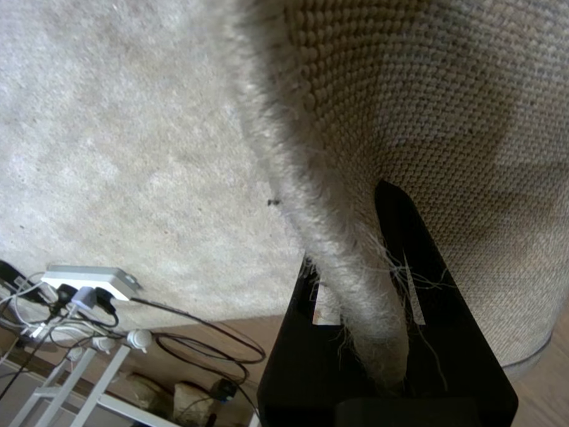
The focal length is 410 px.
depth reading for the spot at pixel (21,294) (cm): 109
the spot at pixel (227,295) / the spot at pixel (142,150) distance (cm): 33
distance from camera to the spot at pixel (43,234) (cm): 78
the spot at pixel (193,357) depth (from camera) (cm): 122
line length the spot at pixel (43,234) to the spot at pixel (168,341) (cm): 51
